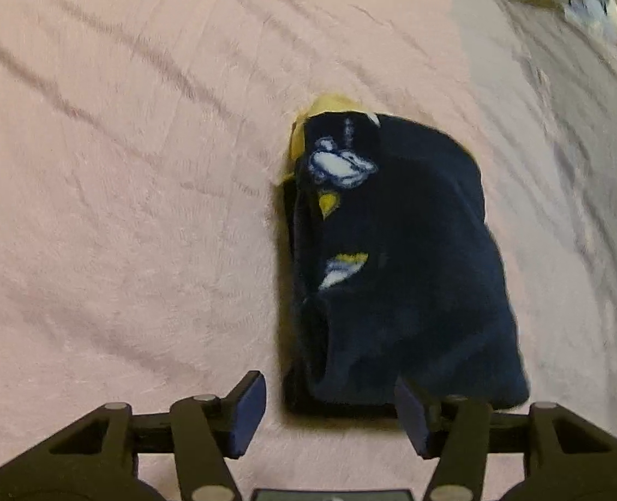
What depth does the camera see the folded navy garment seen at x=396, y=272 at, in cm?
Around 28.9 cm
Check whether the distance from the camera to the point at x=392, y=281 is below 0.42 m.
Yep
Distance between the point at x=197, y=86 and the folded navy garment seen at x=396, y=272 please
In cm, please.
Around 27.5 cm
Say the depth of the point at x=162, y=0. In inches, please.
Around 16.7 in
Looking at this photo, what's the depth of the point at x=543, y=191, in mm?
Around 607 mm
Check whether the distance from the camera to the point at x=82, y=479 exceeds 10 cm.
Nope
